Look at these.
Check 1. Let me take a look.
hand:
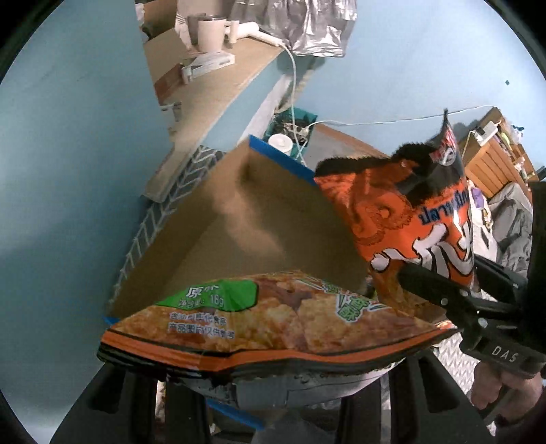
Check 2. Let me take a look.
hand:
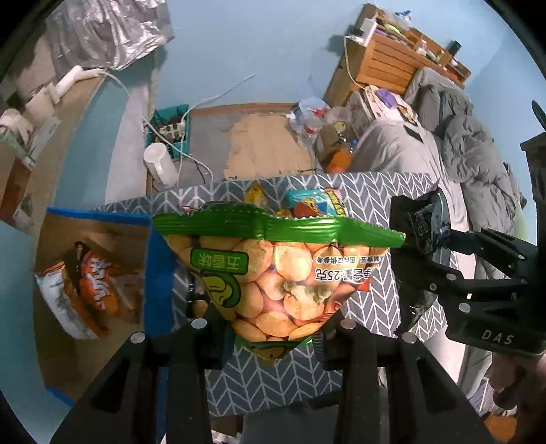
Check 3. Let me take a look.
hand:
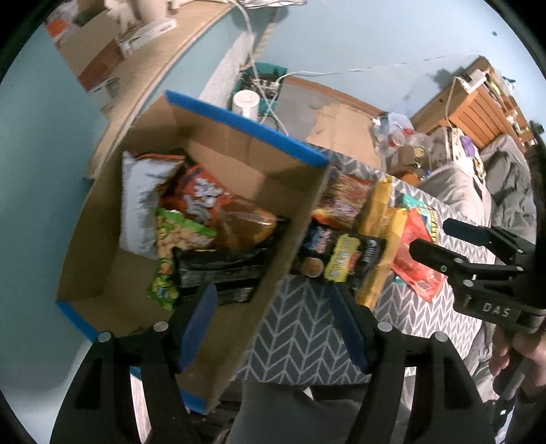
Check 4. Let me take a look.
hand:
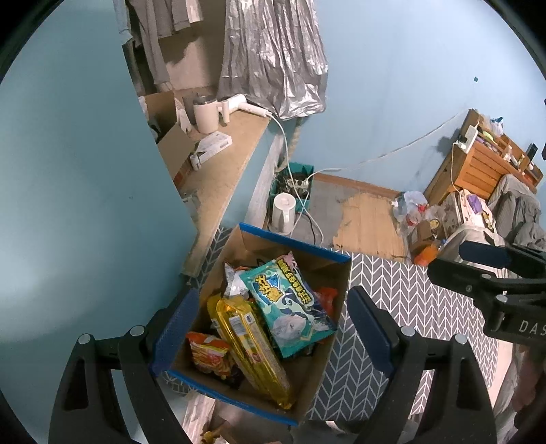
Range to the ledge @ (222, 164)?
58.4 cm
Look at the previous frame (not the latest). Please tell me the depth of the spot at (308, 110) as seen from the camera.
112.0 cm
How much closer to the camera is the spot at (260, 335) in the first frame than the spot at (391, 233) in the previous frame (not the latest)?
21.3 cm
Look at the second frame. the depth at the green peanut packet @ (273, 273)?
6.8 cm
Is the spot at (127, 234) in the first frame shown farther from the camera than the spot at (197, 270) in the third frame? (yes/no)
Yes
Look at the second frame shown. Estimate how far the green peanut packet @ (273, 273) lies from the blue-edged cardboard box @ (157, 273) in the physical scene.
19.9 cm
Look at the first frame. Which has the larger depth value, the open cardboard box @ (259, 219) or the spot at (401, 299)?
The open cardboard box @ (259, 219)
